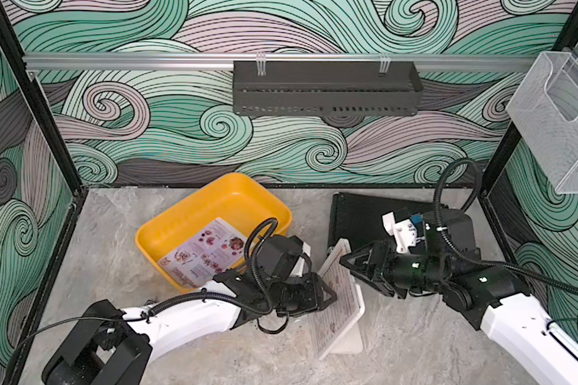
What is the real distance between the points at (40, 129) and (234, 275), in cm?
73.7
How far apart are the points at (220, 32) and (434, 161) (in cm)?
68.8
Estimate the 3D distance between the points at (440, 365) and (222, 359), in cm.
45.9
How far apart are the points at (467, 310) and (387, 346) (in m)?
0.394
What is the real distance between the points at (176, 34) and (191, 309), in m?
0.656
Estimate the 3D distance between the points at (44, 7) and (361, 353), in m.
0.983
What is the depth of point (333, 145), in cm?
118.7
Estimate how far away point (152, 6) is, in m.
0.897
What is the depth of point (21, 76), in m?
0.988
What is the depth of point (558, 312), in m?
0.979
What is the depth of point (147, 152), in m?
1.177
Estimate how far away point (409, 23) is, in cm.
93.1
